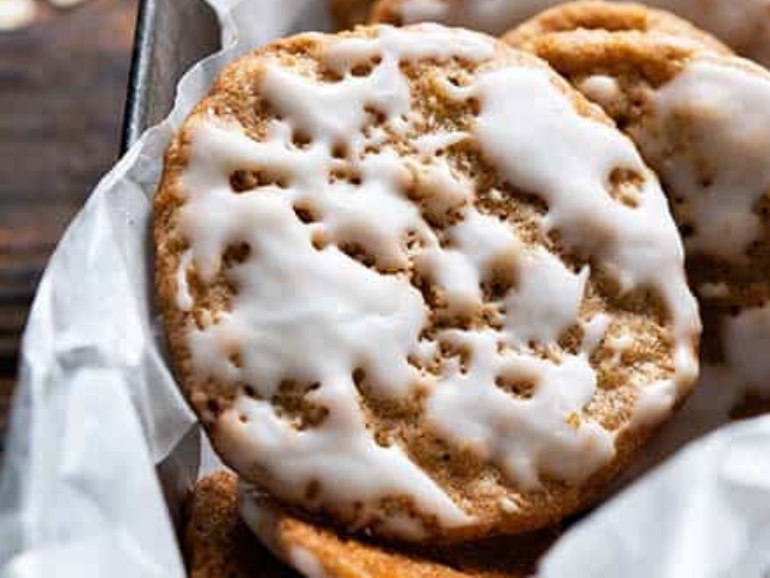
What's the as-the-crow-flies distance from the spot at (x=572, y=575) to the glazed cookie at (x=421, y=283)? ~6.9 centimetres.
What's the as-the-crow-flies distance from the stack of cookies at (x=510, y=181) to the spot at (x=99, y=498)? ~8.0 centimetres.
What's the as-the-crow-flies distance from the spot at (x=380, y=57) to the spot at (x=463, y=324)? ~4.3 centimetres.
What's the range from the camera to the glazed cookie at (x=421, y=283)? ~53.2 centimetres.
